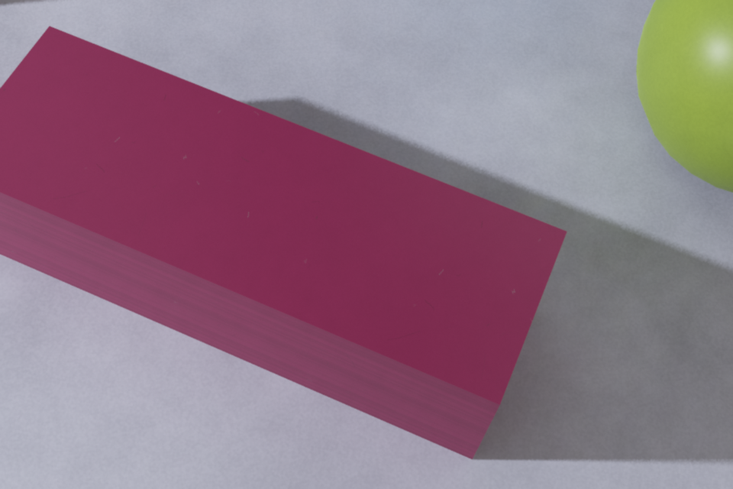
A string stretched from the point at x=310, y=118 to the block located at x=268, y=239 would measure 0.072 meters.
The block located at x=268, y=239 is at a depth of 0.235 meters.
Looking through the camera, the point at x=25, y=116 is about 0.247 meters away.
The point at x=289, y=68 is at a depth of 0.306 meters.
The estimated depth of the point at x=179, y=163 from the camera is 0.243 meters.
